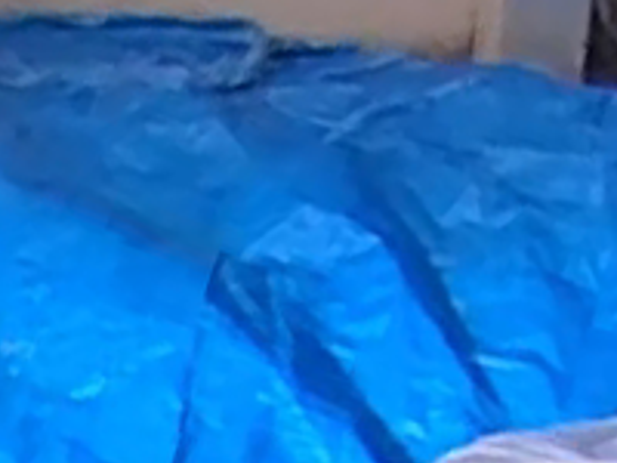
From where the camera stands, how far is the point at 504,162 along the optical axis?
53.60 inches

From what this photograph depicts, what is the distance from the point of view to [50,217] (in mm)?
1299

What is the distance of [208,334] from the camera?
1.22m

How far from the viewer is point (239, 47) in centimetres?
148.4

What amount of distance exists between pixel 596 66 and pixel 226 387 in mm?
456

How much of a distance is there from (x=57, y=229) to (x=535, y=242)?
321mm

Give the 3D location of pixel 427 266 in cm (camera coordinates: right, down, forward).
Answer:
(7.9, 2.4, 131.9)

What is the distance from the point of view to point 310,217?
52.44 inches

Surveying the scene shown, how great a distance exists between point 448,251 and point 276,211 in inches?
4.70

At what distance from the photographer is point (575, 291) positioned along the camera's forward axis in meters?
1.31

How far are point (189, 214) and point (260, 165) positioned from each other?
2.94 inches

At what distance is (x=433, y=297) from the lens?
129.7 cm

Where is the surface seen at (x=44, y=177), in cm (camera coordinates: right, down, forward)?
(-17.9, -3.7, 132.1)

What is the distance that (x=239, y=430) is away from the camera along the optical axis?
1.16 metres

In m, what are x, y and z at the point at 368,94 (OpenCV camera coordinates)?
(0.043, -0.100, 1.443)

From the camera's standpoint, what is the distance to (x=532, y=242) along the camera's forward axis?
133.6 cm
